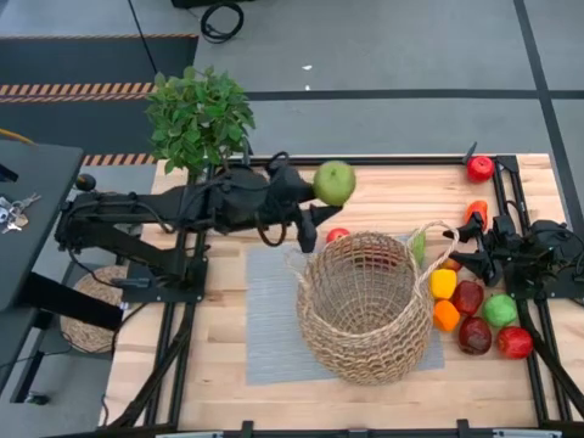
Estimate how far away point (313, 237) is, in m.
0.63
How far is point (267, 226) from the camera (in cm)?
67.6
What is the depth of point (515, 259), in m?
0.84
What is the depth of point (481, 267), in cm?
80.8
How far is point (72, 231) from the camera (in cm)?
65.4
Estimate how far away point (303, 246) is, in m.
0.64
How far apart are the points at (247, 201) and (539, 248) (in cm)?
59.1
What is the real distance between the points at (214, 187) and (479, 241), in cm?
57.3
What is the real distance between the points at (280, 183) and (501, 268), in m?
0.46
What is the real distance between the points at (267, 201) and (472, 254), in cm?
43.7
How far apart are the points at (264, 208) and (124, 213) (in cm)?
22.3
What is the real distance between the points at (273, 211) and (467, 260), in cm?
42.2
